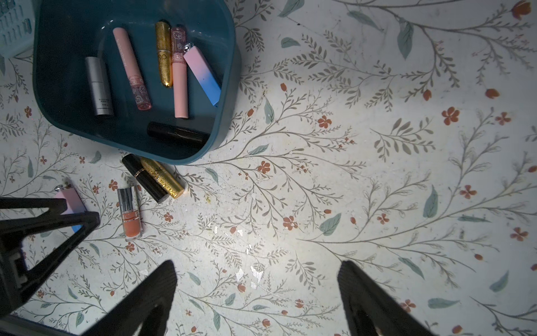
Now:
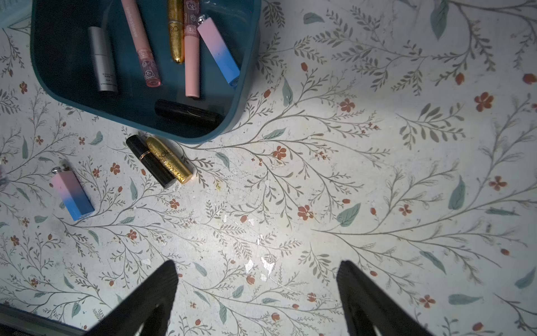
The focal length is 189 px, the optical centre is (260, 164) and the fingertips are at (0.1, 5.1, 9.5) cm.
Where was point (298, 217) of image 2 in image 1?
[283, 227]
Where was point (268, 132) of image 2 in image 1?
[253, 148]
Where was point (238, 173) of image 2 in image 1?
[226, 187]
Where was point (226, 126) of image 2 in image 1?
[212, 143]
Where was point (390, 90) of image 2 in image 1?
[363, 107]
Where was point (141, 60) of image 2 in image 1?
[133, 86]
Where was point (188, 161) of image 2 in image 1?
[180, 177]
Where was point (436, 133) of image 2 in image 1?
[408, 146]
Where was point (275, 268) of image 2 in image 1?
[264, 276]
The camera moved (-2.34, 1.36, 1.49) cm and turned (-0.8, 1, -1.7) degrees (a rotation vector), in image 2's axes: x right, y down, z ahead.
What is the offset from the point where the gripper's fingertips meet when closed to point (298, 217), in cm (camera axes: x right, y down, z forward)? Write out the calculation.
Same point in image 1: (283, 227)
Lens distortion: small
Corrected for the turn = (283, 227) rotated by (0.8, -1, 1.7) degrees = (278, 225)
Parallax in x = 278 − 298 = -20 px
Pixels from centre = 278 − 260 = 18 px
Depth = (focal length × move right − pixels from centre × move ahead) ÷ parallax = (189 × (-2.34) − 18 × 1.49) ÷ (-20) = (-442.26 − 26.82) ÷ (-20) = -469.08 ÷ (-20) = 23.5 cm
Right of the camera ≈ 4.8 cm
Down from the camera ≈ 6.1 cm
Offset = (right, down, depth) − fingertips = (4.8, 6.1, 23.5) − (0.1, 5.1, 9.5) = (4.7, 1.0, 14.0) cm
Between the fingers? no
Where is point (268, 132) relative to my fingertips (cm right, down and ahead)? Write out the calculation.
Same point in image 1: (253, 148)
Lens distortion: small
Corrected for the turn = (253, 148) rotated by (0.8, -1, 1.7) degrees = (250, 145)
Parallax in x = 250 − 268 = -18 px
Pixels from centre = 250 − 260 = -10 px
Depth = (focal length × move right − pixels from centre × move ahead) ÷ parallax = (189 × (-2.34) − (-10) × 1.49) ÷ (-18) = (-442.26 − (-14.9)) ÷ (-18) = -427.36 ÷ (-18) = 23.7 cm
Right of the camera ≈ 1.1 cm
Down from the camera ≈ -3.7 cm
Offset = (right, down, depth) − fingertips = (1.1, -3.7, 23.7) − (0.1, 5.1, 9.5) = (1.0, -8.8, 14.2) cm
Between the fingers? no
